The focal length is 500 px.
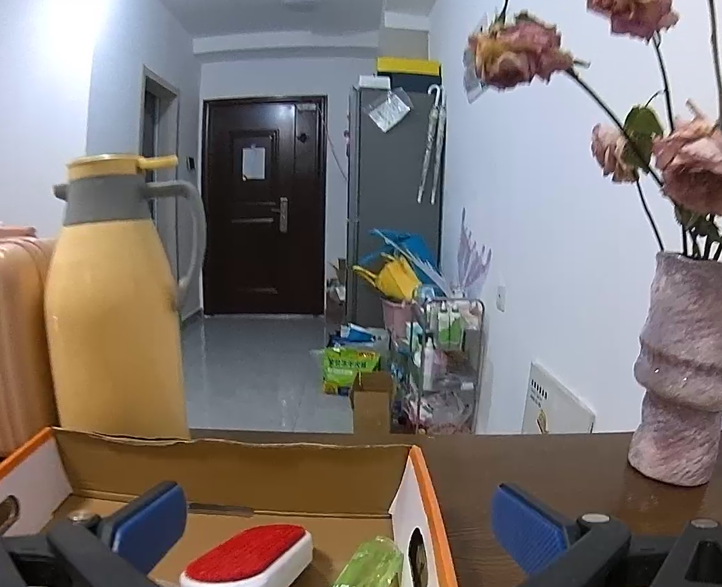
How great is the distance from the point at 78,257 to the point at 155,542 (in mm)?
390

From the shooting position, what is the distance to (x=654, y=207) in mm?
862

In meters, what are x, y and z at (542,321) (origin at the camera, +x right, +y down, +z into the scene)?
(0.538, 0.070, 1.424)

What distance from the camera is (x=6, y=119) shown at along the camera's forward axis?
2.298m

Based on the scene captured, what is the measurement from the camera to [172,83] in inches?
145.91

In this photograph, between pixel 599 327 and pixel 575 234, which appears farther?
pixel 575 234

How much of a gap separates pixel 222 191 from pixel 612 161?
444.9 cm

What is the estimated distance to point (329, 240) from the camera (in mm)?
4640

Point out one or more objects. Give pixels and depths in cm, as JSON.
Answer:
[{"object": "red-topped white brush", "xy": [248, 565], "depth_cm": 24.2}, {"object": "green bottle", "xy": [360, 581], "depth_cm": 27.7}]

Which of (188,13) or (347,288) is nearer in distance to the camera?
(347,288)

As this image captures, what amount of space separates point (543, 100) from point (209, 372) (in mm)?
2643

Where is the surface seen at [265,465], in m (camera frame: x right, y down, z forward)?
(-0.077, 0.138, 0.386)

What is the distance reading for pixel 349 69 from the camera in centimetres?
441.7

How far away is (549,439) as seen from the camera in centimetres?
55.7

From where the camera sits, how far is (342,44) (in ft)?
13.816

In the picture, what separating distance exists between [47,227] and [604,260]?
2.675 meters

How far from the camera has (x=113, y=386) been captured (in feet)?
1.384

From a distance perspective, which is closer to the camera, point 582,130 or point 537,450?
point 537,450
